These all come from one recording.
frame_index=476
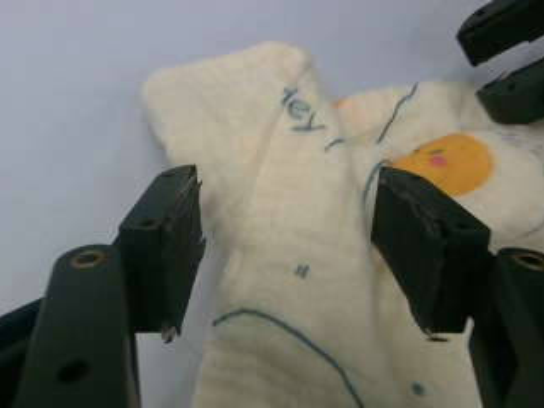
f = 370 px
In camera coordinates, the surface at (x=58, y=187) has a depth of 0.16 m.
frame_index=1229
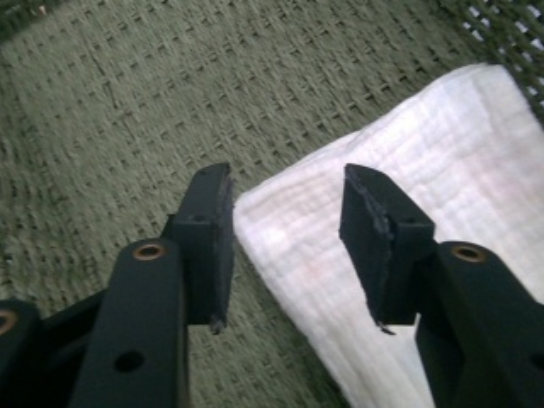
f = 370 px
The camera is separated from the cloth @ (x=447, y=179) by 0.17 m.
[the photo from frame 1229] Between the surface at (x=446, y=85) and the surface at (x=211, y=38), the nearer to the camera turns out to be the surface at (x=446, y=85).
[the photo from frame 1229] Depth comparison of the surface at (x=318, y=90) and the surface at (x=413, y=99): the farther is the surface at (x=318, y=90).
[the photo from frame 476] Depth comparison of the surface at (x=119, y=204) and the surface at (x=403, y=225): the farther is the surface at (x=119, y=204).
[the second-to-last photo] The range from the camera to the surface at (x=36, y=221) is 0.15 m.
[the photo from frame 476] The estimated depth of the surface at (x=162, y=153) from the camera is 0.17 m.
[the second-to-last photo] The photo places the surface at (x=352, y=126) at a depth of 0.17 m.
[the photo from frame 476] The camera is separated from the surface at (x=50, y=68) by 0.18 m.
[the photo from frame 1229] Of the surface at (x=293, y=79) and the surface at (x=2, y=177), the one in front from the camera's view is the surface at (x=2, y=177).
